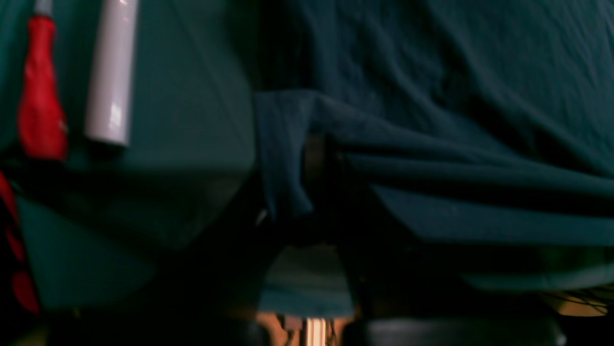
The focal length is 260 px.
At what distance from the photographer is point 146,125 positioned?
15.8 centimetres

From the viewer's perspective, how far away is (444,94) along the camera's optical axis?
189 mm

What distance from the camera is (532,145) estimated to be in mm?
192

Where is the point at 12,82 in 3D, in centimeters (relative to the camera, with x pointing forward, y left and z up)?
(14.5, 17.1, 5.3)

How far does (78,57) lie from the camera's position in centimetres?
15.5

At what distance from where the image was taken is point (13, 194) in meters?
0.144

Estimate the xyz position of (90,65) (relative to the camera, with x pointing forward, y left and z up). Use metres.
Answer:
(0.155, 0.134, 0.067)

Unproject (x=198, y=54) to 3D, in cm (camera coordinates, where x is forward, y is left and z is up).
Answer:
(16.6, 7.2, 7.7)

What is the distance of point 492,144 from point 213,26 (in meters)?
0.211

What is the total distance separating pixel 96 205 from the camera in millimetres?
151

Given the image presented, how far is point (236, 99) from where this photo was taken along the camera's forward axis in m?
0.169

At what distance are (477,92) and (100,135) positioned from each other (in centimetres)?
24.6

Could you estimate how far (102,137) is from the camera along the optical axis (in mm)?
145

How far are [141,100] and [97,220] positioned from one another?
0.076m

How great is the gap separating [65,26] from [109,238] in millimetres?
131

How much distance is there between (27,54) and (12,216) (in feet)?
0.303

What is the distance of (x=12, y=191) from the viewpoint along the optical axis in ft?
0.473

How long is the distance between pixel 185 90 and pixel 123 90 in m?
0.033
